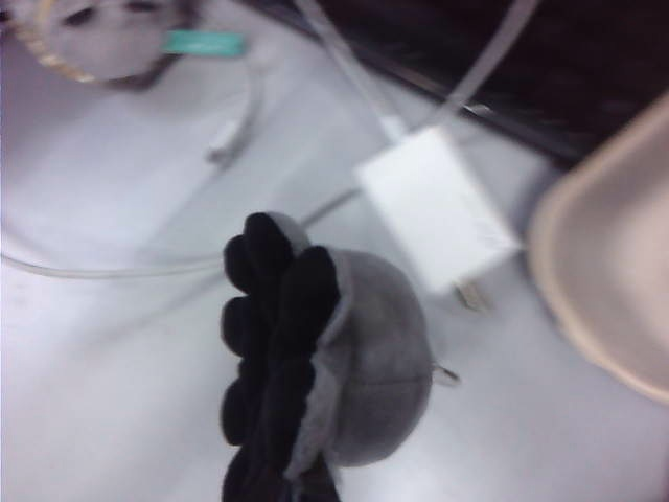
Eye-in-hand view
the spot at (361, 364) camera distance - 10.7cm
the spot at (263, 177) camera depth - 24.3cm
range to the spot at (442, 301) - 23.0cm
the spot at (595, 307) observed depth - 20.2cm
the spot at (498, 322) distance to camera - 22.7cm
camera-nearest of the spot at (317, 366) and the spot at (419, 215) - The spot at (317, 366)
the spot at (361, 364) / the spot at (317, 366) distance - 1.7cm
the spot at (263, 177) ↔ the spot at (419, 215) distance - 8.6cm
